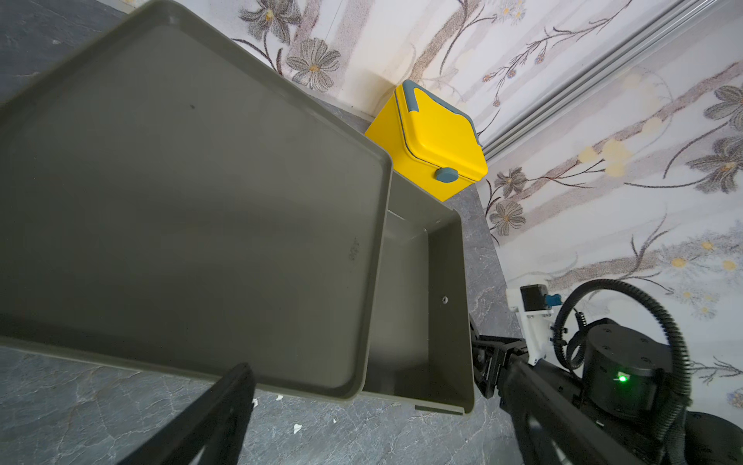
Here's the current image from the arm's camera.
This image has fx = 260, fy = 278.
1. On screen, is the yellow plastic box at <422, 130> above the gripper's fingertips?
Yes.
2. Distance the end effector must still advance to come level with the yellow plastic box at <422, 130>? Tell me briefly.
40.9 centimeters ahead.
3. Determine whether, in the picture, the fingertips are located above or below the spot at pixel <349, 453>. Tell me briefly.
The fingertips appear above the spot at pixel <349, 453> in the picture.
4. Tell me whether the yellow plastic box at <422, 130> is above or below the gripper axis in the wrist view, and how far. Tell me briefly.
A correction of 3.0 centimeters up.
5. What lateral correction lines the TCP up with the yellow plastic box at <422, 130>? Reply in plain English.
7.7 centimeters right to line up with the yellow plastic box at <422, 130>.
